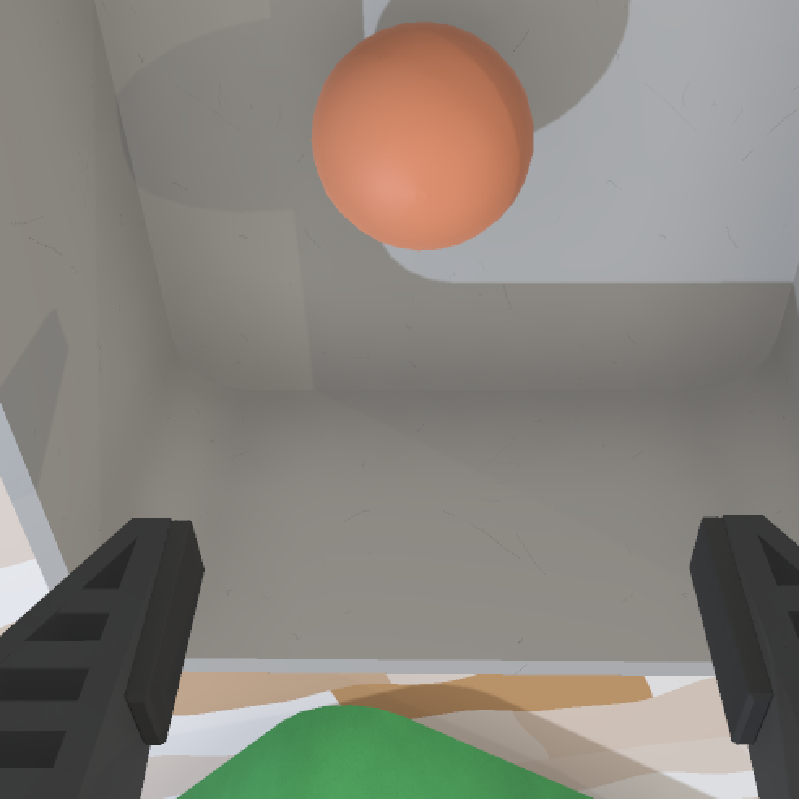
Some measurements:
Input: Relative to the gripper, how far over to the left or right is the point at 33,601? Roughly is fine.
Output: Around 0.14 metres left.
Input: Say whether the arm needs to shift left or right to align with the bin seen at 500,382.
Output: Looks like right.
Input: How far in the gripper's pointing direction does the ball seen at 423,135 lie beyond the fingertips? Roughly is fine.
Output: Looks like 0.08 metres.
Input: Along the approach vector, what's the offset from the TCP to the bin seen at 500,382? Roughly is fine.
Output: About 0.12 metres, forward only.
